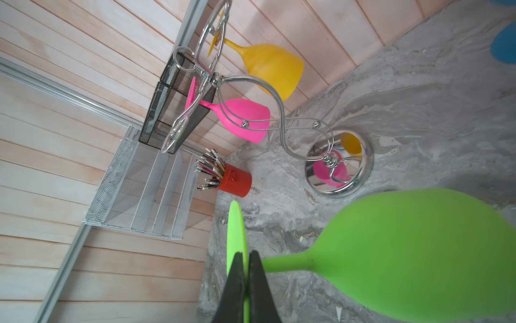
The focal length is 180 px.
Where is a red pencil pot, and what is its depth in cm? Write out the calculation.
Pixel: (237, 179)
Edges: (231, 193), (240, 169)
Apparent span = √((240 - 231)² + (193 - 169)²) = 26 px
True span ≈ 8.5 cm
Depth = focal length × true span / apparent span = 180 × 8.5 / 26 = 58.8 cm
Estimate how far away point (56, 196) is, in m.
0.596
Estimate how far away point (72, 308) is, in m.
0.542
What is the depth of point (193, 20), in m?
0.405
